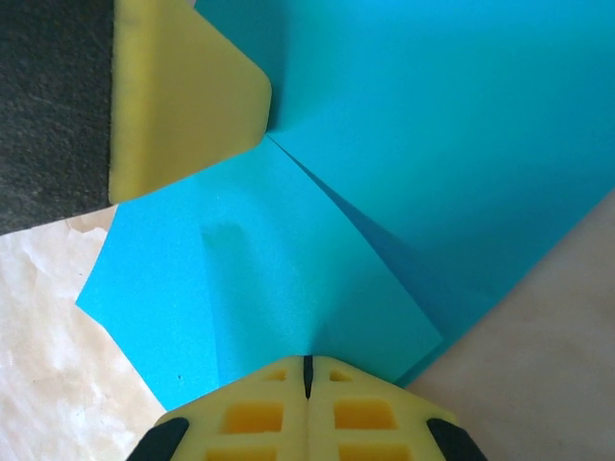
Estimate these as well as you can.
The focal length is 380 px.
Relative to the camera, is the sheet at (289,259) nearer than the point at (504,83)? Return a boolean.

False

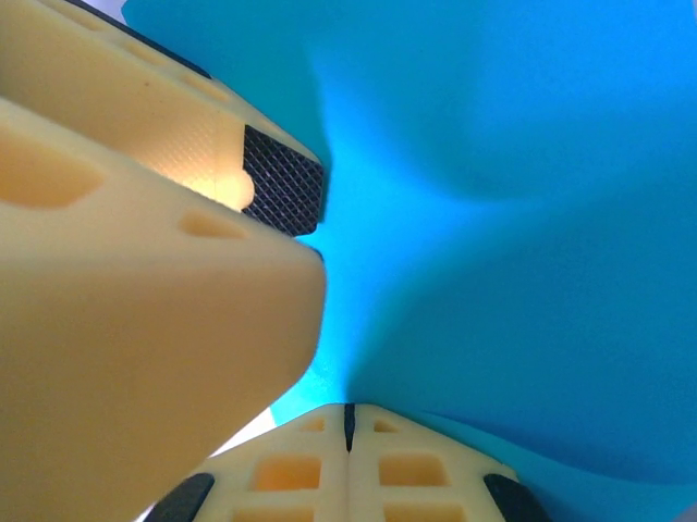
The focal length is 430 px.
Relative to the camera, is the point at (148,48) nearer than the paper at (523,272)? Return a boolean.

False

